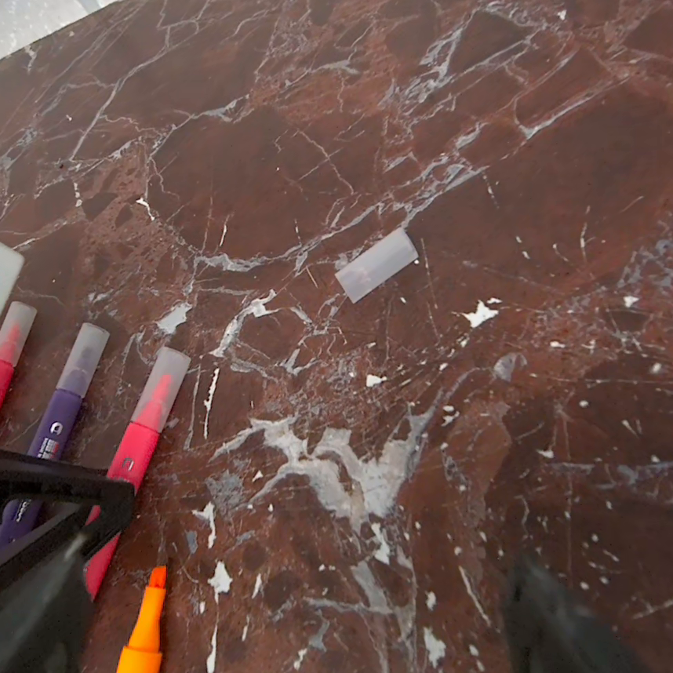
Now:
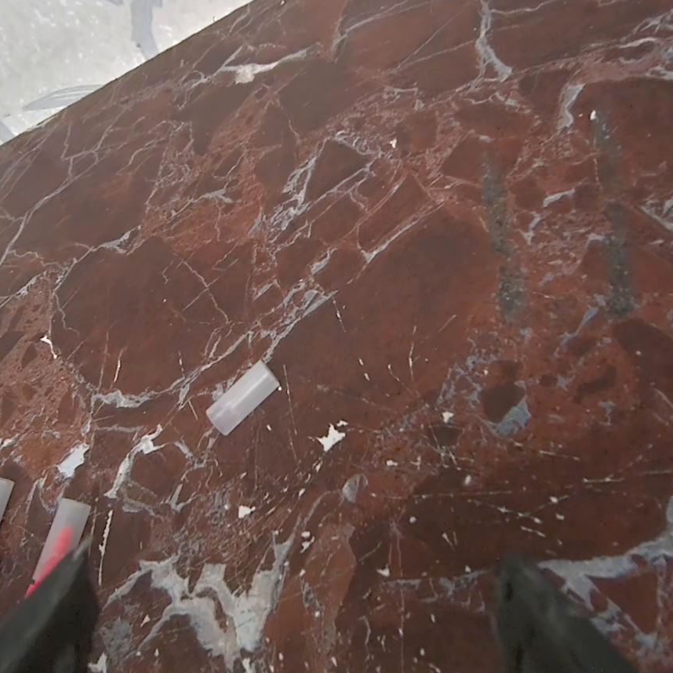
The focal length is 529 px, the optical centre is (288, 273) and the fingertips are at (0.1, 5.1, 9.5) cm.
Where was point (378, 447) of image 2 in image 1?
[540, 327]
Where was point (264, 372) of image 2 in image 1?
[399, 245]
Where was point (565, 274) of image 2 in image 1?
out of view
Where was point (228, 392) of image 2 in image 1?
[354, 263]
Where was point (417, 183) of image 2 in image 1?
[593, 56]
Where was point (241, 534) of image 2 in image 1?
[370, 402]
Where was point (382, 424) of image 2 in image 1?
[545, 304]
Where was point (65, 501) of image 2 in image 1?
[166, 354]
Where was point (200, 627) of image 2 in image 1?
[321, 488]
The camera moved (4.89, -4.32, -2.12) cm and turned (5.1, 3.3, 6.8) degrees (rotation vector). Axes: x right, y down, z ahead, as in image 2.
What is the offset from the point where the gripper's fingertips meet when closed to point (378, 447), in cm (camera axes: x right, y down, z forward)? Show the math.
Same point in image 1: (540, 327)
Lens distortion: small
Without the rotation = (540, 327) rotated by (-5.1, -3.3, -6.8) degrees = (513, 345)
Parallax in x = 513 - 378 = 135 px
Pixels from centre = 513 - 288 = 225 px
Depth = (focal length * move right - pixels from centre * move ahead) / parallax = (529 * 4.89 - 225 * (-2.12)) / 135 = (2586.81 - (-477)) / 135 = 3063.81 / 135 = 22.7 cm
Right of the camera ~ 3.9 cm
Down from the camera ~ 7.0 cm
Offset = (right, down, depth) - fingertips = (3.9, 7.0, 22.7) - (0.1, 5.1, 9.5) = (3.8, 1.9, 13.2) cm
Between the fingers? no
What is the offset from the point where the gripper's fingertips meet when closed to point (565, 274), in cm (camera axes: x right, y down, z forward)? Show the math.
Same point in image 1: out of view, so can't triangulate
Depth ~ 22.9 cm
Right of the camera = (x - centre x) * depth / focal length = (565 - 288) * 22.9 / 529 = 12.0 cm
Down from the camera = (y - centre y) * depth / focal length = (274 - 273) * 22.9 / 529 = 0.0 cm
Offset = (right, down, depth) - fingertips = (12.0, 0.0, 22.9) - (0.1, 5.1, 9.5) = (11.9, -5.1, 13.4) cm
Between the fingers? no
